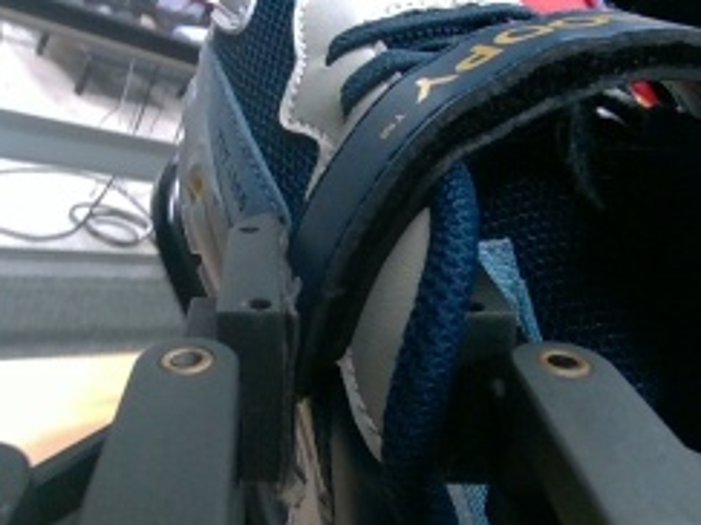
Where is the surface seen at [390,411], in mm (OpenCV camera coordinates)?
(5, 19, 81)

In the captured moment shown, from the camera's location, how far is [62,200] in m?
2.102

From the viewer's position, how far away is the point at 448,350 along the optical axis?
8.1 cm

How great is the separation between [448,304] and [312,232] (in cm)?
2.3

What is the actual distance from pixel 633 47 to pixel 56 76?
6.543 feet

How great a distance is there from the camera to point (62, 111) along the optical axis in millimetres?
1723

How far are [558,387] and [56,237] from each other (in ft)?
6.703

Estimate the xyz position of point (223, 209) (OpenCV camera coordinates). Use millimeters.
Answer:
(-27, -11, 132)

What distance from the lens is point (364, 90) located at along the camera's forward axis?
0.108 metres

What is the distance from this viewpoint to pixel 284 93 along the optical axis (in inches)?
5.20

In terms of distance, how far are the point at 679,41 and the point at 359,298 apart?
0.191ft

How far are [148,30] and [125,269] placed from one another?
1.045m

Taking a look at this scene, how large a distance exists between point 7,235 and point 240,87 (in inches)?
74.90

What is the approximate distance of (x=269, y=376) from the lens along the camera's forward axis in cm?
8.2

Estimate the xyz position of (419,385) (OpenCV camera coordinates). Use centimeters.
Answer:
(0.9, 1.6, 8.0)

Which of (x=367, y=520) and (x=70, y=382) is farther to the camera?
(x=70, y=382)

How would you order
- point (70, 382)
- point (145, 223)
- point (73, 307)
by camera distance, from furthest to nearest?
1. point (145, 223)
2. point (73, 307)
3. point (70, 382)

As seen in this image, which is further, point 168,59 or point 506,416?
point 168,59

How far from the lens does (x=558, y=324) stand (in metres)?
0.154

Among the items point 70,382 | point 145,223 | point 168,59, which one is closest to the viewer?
point 70,382

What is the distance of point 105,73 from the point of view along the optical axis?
1.898m

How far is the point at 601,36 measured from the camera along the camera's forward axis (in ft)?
0.291

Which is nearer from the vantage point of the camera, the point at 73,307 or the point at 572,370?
the point at 572,370
